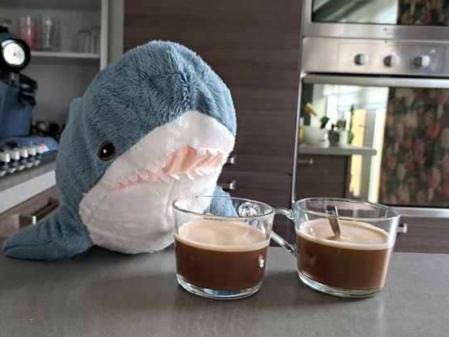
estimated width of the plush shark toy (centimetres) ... 26.8
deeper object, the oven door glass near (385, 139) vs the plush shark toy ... oven door glass
